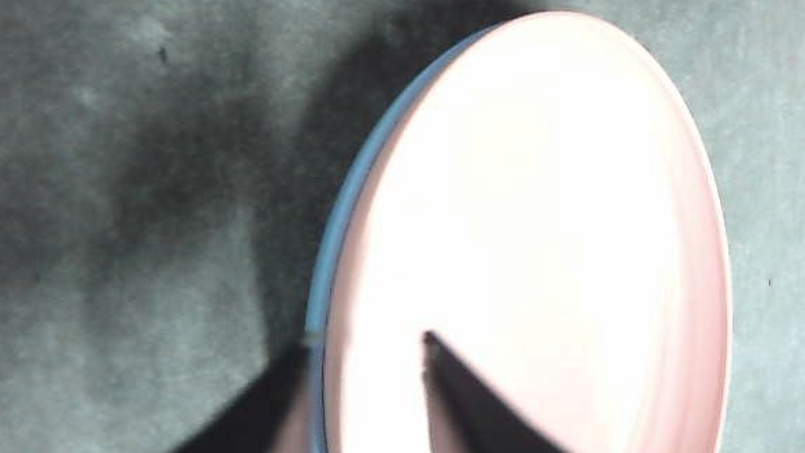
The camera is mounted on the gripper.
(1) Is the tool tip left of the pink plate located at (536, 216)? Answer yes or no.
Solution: yes
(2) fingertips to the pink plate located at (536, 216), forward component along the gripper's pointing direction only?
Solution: approx. 0.106m
